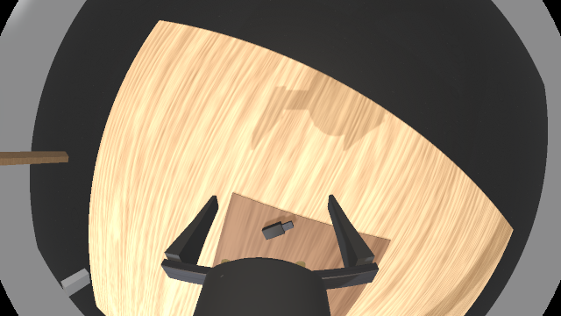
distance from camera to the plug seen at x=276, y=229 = 0.205 m
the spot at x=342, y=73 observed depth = 1.075 m
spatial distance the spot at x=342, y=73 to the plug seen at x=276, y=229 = 1.135 m
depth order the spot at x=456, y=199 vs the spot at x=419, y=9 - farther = the spot at x=419, y=9
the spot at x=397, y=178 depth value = 0.210 m
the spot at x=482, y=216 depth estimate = 0.203 m
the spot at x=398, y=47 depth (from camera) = 1.051 m
